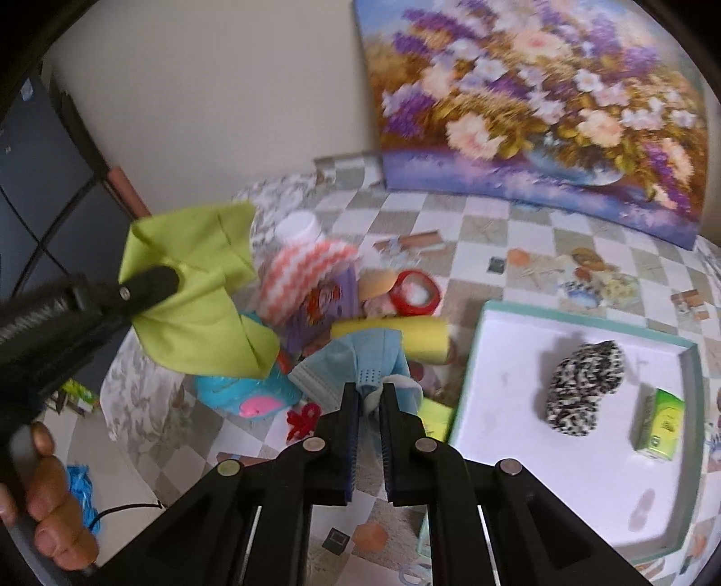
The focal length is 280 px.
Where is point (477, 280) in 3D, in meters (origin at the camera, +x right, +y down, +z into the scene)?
(0.131, -0.043, 0.303)

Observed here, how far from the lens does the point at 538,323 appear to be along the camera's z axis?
9.52 inches

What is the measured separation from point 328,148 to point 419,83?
0.957 ft

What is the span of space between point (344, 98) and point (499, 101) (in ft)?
1.007

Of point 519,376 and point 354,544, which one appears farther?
point 519,376

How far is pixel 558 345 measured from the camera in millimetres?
230

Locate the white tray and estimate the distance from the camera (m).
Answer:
[495, 360], 0.244 m

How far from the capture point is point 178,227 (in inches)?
4.78

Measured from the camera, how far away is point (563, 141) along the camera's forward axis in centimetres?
25.8

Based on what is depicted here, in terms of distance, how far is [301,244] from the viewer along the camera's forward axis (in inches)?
10.52

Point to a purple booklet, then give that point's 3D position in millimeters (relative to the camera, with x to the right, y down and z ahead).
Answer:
(315,315), at (-52, -2, 287)

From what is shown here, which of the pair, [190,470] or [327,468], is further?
[190,470]

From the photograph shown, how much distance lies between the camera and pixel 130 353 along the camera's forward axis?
43.0 centimetres

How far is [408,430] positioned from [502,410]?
0.578 ft

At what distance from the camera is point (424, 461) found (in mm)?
71

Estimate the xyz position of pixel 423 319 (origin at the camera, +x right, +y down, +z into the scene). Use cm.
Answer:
(5.4, 0.2, 25.2)

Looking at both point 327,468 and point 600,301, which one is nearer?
point 327,468

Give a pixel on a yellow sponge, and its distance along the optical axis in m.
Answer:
[428, 339], 0.240 m

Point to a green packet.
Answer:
(663, 424)

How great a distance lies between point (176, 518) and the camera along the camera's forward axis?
4.2 cm

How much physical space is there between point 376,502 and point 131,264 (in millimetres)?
254

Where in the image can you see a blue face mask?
(355,360)
